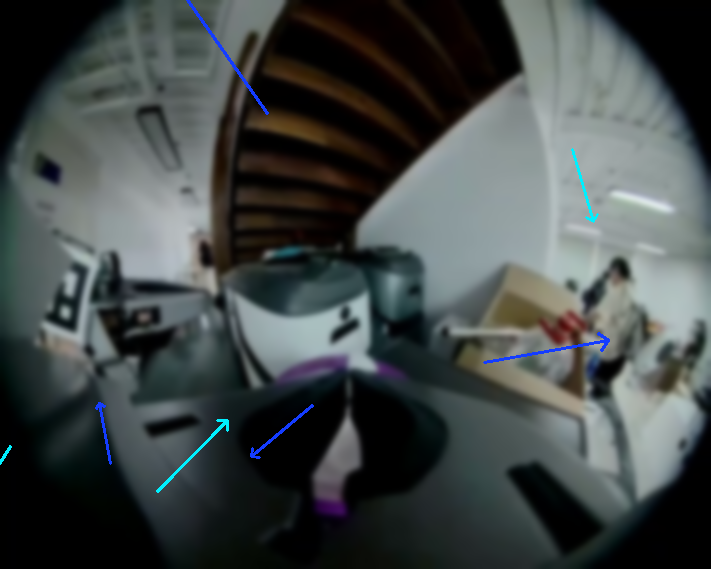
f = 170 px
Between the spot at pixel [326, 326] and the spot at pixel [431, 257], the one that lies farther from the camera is the spot at pixel [431, 257].
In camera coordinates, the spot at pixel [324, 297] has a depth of 0.50 m.
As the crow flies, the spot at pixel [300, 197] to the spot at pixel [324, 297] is 1.10 m.
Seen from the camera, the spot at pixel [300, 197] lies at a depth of 1.22 m.
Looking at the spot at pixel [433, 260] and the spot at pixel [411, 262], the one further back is the spot at pixel [433, 260].
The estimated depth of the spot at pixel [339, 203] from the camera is 1.46 m.
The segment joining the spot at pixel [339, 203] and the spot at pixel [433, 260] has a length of 0.98 m.
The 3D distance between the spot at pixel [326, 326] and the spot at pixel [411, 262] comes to 0.74 m.
